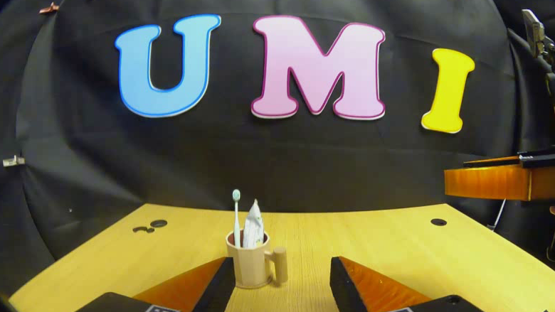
If I'm looking through this camera, how far away is point (350, 61)? Say it as you would aloud. fifty-three centimetres
Estimate depth: point (124, 126). Say it as you would aloud. fifty-eight centimetres
Kindly provide the distance between point (144, 236) and point (218, 301). Say it as you would aloud. fifty-four centimetres
Estimate depth: point (218, 301). Say it as you would aloud. ten centimetres
I'm wondering how far point (289, 13) is from point (124, 126). Say it as you would aloud. sixty centimetres
What's farther from the viewpoint: point (227, 288) or point (413, 280)? point (413, 280)
Estimate the real-world distance between point (350, 61) and point (413, 280). Say it as you would aloud. sixty centimetres
Along the viewing direction, how far away is point (144, 236)? Say it as you would aloud. fifty centimetres
